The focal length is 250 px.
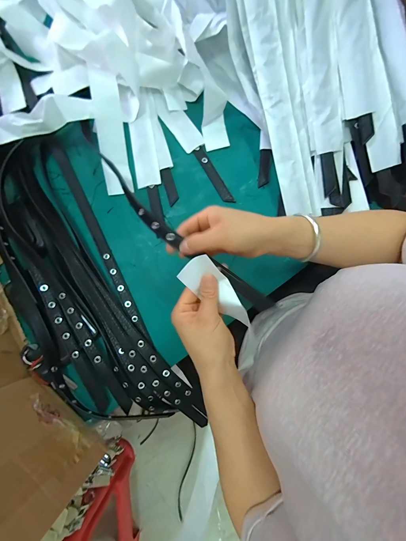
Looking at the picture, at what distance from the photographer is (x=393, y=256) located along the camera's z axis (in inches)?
12.07

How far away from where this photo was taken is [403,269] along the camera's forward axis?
25.6cm

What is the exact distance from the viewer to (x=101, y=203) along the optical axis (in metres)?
0.446

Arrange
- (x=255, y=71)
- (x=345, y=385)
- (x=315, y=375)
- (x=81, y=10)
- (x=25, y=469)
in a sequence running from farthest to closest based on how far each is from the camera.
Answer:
(x=81, y=10)
(x=255, y=71)
(x=25, y=469)
(x=315, y=375)
(x=345, y=385)

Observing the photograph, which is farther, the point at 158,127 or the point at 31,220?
the point at 158,127

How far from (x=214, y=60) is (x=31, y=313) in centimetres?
57.5

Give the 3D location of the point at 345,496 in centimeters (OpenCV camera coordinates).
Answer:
(9.4, 14.9, 16.3)

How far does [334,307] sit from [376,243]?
12.6 centimetres

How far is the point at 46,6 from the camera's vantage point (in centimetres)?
44.6

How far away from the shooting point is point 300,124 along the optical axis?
41.7 centimetres

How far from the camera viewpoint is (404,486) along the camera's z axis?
14.4cm

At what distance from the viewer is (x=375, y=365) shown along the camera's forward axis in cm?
19.6

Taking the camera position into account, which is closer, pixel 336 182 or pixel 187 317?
pixel 187 317

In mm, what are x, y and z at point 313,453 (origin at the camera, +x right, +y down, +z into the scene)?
(87, 144, 194)

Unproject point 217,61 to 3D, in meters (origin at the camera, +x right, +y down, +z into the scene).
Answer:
(0.028, -0.411, 0.485)

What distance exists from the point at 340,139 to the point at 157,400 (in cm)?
52.5

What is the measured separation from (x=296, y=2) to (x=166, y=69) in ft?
0.723

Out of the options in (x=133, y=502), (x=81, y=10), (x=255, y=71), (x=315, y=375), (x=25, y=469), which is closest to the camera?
(x=315, y=375)

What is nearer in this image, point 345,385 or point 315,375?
point 345,385

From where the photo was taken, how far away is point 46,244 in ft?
1.372

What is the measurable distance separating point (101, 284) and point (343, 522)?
0.388 metres

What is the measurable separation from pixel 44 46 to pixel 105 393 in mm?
612

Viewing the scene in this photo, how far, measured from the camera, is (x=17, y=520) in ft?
0.764
